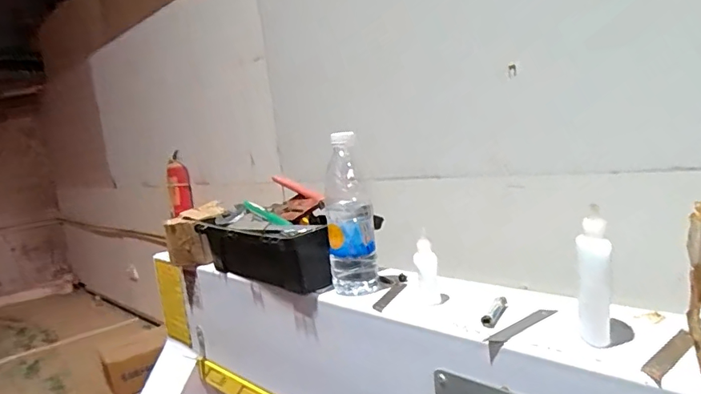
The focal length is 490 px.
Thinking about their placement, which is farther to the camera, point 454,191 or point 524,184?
point 454,191

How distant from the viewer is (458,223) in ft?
6.819

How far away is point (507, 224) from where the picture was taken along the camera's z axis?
1.911m

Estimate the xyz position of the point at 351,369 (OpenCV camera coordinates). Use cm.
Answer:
(0.1, 23.8, 66.5)

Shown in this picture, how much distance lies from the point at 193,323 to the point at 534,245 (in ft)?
4.442

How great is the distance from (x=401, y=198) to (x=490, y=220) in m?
0.407

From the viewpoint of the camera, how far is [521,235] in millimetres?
1871

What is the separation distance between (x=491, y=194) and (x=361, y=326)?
147.8cm

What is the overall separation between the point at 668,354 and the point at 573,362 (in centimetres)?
7.5

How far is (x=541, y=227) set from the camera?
5.984ft

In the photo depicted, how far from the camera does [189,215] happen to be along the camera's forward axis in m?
0.948

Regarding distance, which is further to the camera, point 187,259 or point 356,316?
point 187,259

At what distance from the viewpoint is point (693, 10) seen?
5.389ft

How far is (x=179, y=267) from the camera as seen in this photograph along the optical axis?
95.8 centimetres

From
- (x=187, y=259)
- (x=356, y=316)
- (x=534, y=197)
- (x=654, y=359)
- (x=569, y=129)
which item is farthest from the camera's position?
(x=569, y=129)

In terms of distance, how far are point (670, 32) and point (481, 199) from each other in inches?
32.93

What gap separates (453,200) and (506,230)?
0.908 feet

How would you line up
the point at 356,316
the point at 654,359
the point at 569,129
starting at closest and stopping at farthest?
the point at 654,359, the point at 356,316, the point at 569,129

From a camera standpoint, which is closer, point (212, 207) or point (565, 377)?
point (565, 377)

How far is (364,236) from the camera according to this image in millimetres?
638

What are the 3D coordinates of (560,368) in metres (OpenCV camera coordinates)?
(0.184, 0.151, 0.427)

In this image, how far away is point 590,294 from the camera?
43.7 cm

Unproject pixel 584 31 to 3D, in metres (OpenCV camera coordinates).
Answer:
(0.771, -0.543, 1.646)
